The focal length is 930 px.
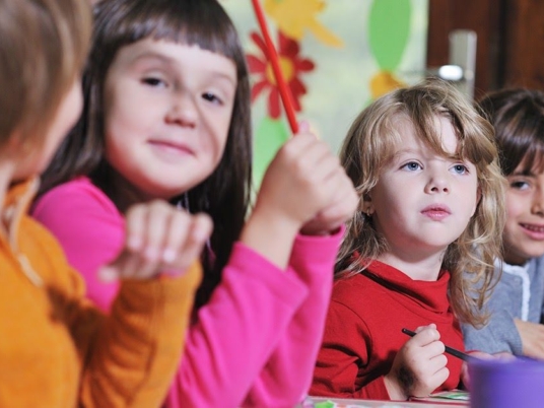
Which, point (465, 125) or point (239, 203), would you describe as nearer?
point (239, 203)

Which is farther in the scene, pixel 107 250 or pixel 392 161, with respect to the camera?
pixel 392 161

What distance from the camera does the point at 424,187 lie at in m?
1.27

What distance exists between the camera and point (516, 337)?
1460mm

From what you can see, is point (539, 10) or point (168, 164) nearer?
point (168, 164)

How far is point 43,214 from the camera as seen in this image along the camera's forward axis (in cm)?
82

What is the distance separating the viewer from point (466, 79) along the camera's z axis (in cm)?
254

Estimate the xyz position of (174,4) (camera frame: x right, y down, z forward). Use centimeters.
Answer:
(-9, -19, 87)

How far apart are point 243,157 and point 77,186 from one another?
21 centimetres

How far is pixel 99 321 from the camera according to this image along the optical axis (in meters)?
0.73

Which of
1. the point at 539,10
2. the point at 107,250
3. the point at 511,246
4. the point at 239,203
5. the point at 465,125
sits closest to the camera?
the point at 107,250

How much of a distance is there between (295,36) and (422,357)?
1.75 metres

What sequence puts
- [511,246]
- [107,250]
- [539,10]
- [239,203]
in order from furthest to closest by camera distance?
[539,10] > [511,246] > [239,203] > [107,250]

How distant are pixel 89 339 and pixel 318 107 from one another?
83.0 inches

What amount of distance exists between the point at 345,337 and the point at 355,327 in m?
0.02

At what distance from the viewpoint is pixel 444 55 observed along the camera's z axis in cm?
268

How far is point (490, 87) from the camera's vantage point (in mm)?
2611

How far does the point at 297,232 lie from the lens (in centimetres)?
82

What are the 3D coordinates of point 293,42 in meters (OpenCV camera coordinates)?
(0.06, -0.47, 2.73)

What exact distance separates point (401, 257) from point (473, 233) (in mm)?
151

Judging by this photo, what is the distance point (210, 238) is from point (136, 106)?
212 millimetres

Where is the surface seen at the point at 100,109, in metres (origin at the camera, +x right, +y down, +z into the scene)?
(-0.16, -0.09, 0.87)

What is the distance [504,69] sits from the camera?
2592 mm
